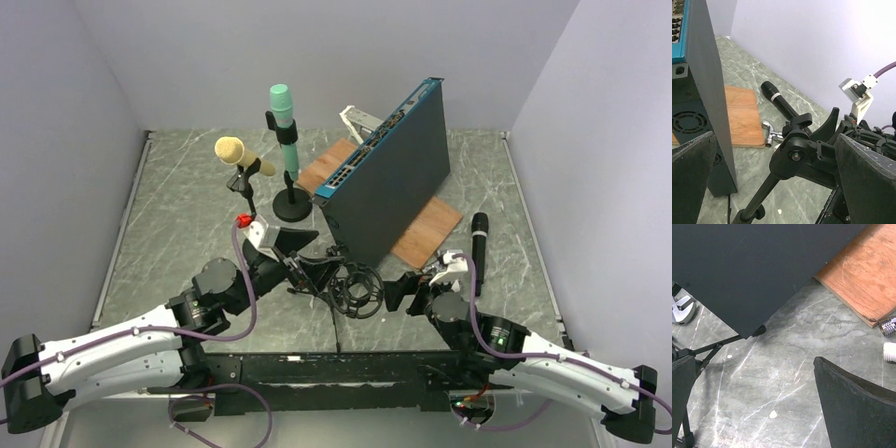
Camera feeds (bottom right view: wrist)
1. Is pixel (854, 269) at less than 0.4 m from the camera?
yes
2. Is pixel (872, 389) nearer to the point the photo was taken from than pixel (788, 274)?
yes
3. is pixel (860, 423) behind pixel (830, 392) depth-wise
no
4. Which of pixel (758, 406) and pixel (679, 272) is at the front, depth-wise?
pixel (679, 272)
